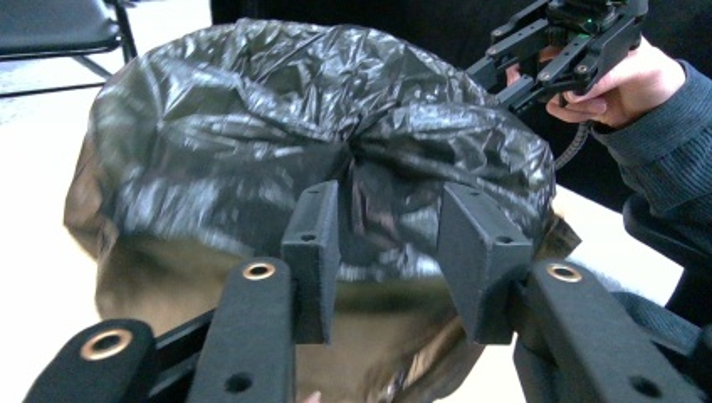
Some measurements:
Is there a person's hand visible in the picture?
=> Yes, a person's hand is visible.
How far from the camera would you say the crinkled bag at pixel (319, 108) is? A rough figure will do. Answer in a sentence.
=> The distance between the camera and the crinkled bag at pixel (319, 108) comes out to 21 centimeters.
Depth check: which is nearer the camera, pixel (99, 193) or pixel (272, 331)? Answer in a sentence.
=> Of pixel (272, 331) and pixel (99, 193), the one nearer the lens is pixel (272, 331).
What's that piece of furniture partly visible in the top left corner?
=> It looks like a chair with a black seat.
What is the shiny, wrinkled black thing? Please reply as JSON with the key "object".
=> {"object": "plastic bag"}
